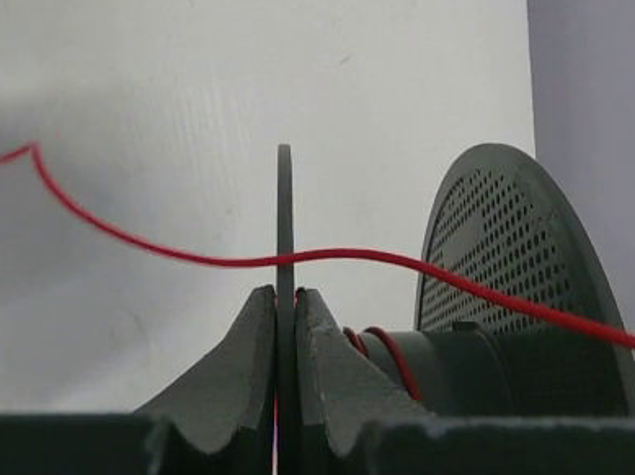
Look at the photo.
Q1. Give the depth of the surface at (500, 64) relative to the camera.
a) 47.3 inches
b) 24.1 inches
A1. b

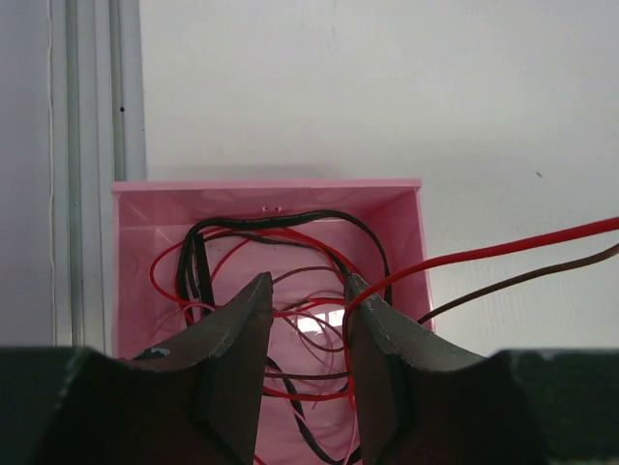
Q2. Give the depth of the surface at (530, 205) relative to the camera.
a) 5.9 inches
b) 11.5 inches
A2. b

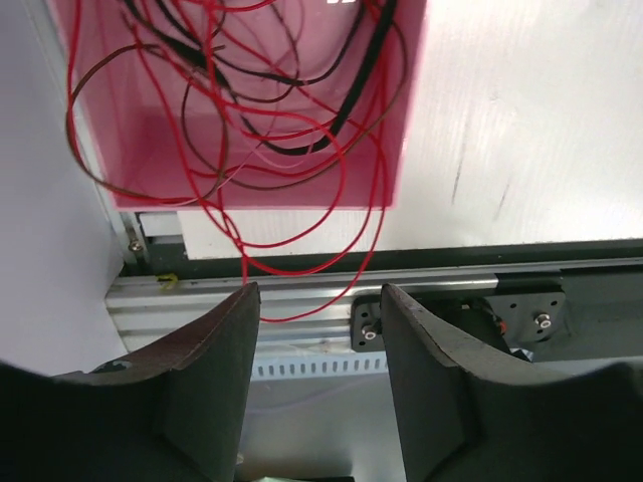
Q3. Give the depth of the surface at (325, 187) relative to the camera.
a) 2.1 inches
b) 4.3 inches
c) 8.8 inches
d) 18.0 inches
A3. c

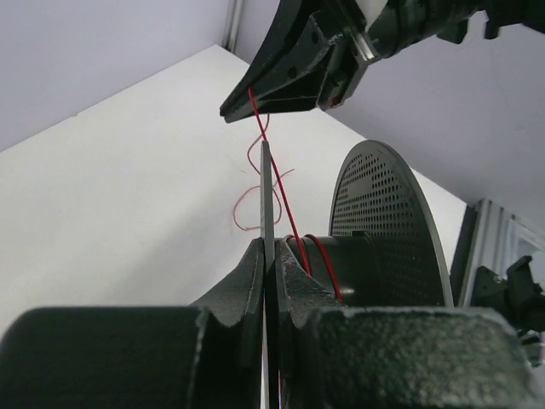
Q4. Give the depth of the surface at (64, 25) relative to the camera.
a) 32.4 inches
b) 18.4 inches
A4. b

